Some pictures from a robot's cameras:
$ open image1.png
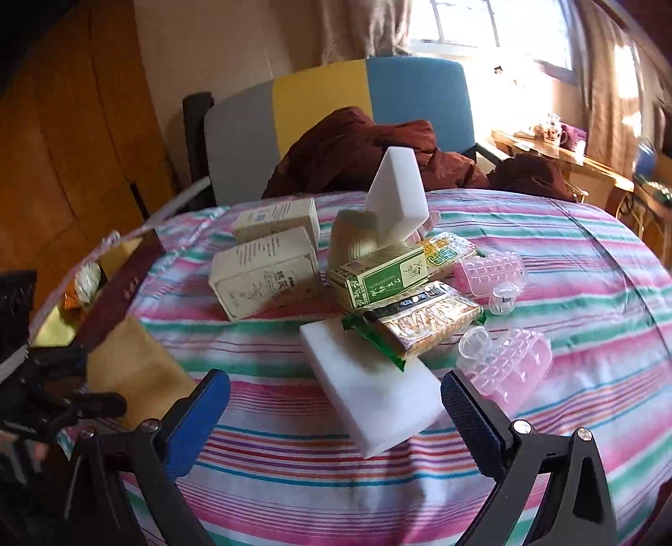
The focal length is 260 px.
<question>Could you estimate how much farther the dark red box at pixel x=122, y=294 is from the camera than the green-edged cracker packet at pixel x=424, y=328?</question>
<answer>Depth difference is 0.116 metres.</answer>
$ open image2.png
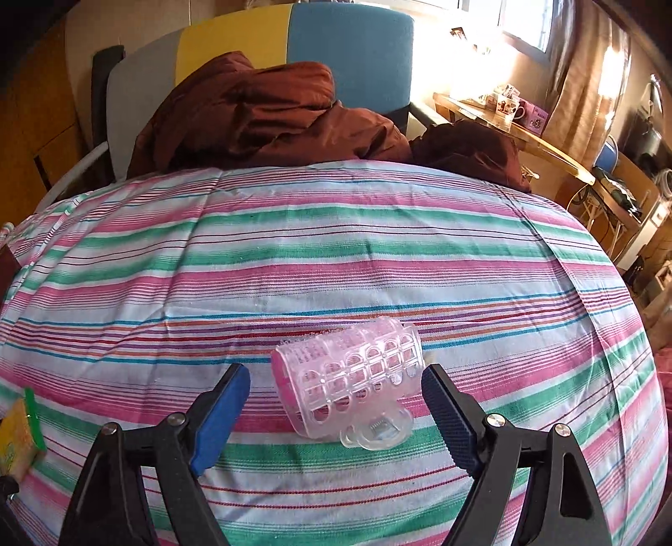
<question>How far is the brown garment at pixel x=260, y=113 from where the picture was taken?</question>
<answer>About 0.202 metres.</answer>
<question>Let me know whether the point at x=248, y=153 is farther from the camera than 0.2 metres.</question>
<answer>Yes.</answer>
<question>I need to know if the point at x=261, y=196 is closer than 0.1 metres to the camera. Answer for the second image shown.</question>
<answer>No.</answer>
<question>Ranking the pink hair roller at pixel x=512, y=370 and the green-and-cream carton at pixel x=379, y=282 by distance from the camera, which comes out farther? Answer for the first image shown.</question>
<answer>The green-and-cream carton sits farther back.</answer>
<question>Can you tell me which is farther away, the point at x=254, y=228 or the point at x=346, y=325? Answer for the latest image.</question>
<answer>The point at x=254, y=228, I'd say.</answer>
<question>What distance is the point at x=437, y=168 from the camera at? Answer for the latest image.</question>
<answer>It's 0.306 metres away.</answer>
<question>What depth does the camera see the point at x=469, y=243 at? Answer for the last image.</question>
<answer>It's 0.205 metres away.</answer>
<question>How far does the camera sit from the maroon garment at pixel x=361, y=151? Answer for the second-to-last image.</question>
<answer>Its depth is about 0.355 metres.</answer>
